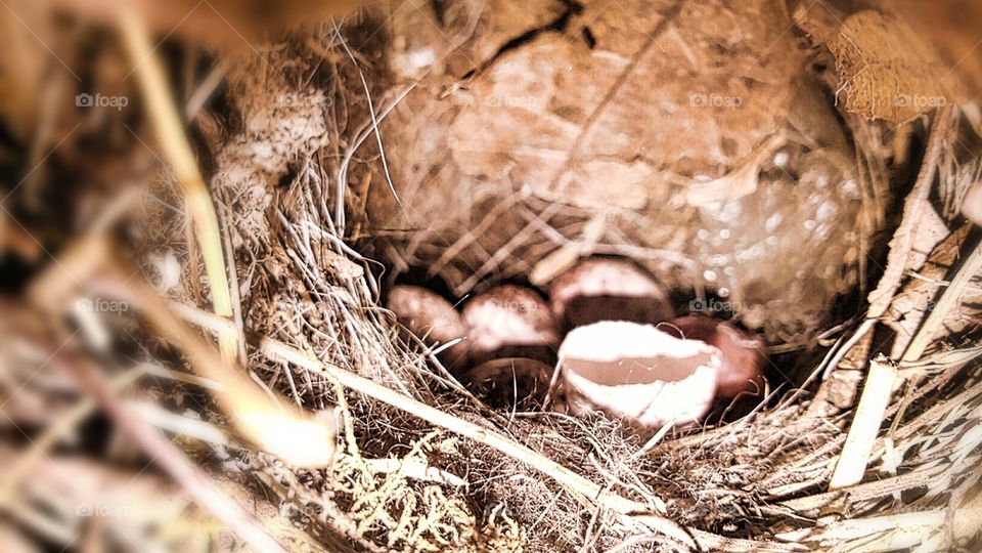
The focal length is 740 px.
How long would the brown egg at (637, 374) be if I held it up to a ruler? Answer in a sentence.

The real-world length of the brown egg at (637, 374) comes to approximately 1.9 centimetres.

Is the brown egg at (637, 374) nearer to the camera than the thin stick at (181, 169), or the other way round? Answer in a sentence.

From the camera's viewpoint, the closer of the thin stick at (181, 169) and the brown egg at (637, 374) is the thin stick.

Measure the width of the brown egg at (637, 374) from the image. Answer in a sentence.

Measured across, the brown egg at (637, 374) comes to 1.2 centimetres.

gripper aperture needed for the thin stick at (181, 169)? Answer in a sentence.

The width of the thin stick at (181, 169) is 0.2 centimetres.

